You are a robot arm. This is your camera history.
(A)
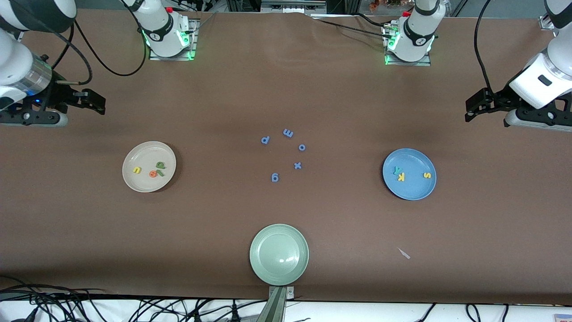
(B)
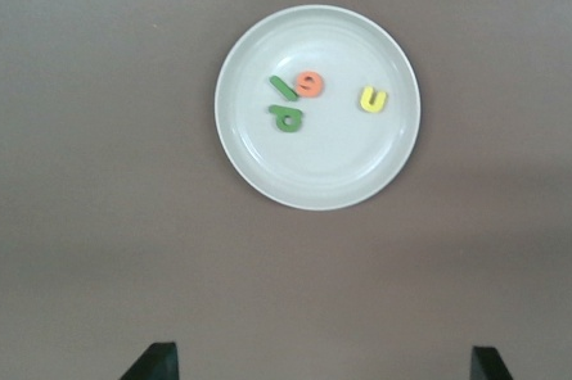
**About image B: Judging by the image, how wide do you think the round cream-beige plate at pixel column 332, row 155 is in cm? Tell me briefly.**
Looks like 20.0 centimeters.

